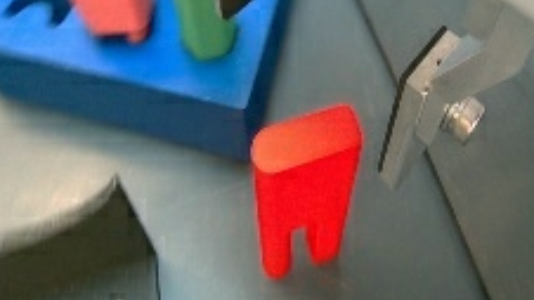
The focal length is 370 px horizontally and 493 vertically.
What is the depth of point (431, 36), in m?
0.299
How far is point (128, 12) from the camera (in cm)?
25.3
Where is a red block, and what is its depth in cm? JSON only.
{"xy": [303, 190], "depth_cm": 18.2}
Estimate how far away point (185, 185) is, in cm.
27.8
